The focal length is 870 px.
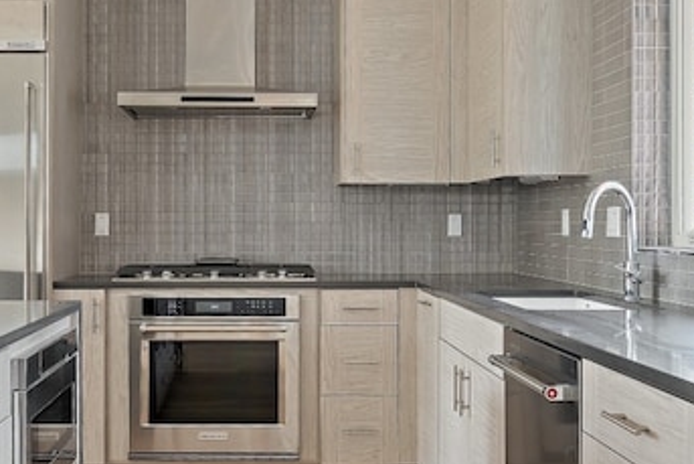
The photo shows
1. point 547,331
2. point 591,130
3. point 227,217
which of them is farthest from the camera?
point 227,217

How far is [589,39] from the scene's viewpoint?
3336 millimetres

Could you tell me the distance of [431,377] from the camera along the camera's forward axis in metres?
3.47

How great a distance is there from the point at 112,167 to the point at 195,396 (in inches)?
48.4

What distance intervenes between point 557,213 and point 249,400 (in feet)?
4.92

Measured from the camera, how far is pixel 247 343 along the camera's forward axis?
3.63m

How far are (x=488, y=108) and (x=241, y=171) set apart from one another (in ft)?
4.20

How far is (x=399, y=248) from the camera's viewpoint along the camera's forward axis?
426 cm

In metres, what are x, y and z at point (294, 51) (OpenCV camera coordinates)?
(-0.26, -0.88, 4.20)

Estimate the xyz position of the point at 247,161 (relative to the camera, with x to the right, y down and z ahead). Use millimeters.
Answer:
(-487, -346, 4199)

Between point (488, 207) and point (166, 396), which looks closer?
point (166, 396)

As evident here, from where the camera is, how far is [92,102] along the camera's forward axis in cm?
412

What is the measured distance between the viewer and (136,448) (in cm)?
360

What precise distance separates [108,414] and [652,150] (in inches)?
92.4

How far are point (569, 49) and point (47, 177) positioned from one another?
2.13m

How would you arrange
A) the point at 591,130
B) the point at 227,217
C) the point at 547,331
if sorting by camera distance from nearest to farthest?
the point at 547,331, the point at 591,130, the point at 227,217

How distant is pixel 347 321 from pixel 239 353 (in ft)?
1.56

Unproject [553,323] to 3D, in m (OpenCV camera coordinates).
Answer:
(0.50, 0.22, 2.15)

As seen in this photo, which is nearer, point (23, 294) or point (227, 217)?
point (23, 294)

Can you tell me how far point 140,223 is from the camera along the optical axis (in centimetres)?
414

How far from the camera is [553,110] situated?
131 inches

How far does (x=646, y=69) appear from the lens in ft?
9.62
